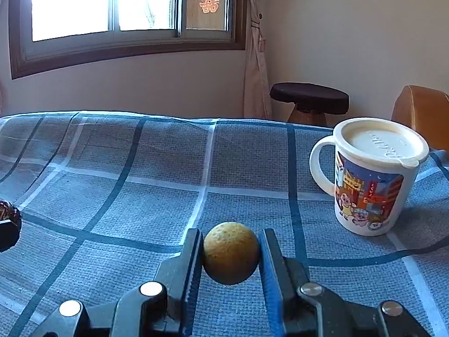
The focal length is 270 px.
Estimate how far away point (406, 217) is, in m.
0.250
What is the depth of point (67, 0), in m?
1.029
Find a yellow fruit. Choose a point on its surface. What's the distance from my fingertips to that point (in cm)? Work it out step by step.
Where the fingertips would meet: at (230, 241), depth ≈ 12.9 cm
Yellow fruit: at (232, 251), depth ≈ 10.3 cm
Ahead = object depth - fingertip depth = 10.3 - 12.9 = -2.6 cm
Right of the fingertips ≈ 0.1 cm
Down from the fingertips ≈ -0.3 cm
Straight-line distance = √(ahead² + right² + down²) = √((-2.6)² + 0.1² + (-0.3)²) = 2.6 cm
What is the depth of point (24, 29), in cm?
85.9
